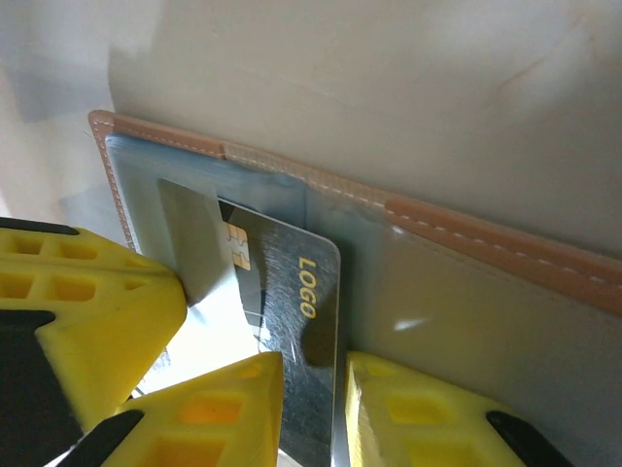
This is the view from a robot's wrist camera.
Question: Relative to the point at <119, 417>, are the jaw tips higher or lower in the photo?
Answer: higher

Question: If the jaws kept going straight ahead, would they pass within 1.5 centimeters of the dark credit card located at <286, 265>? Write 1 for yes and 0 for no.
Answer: 0

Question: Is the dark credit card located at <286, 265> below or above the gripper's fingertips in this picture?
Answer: above

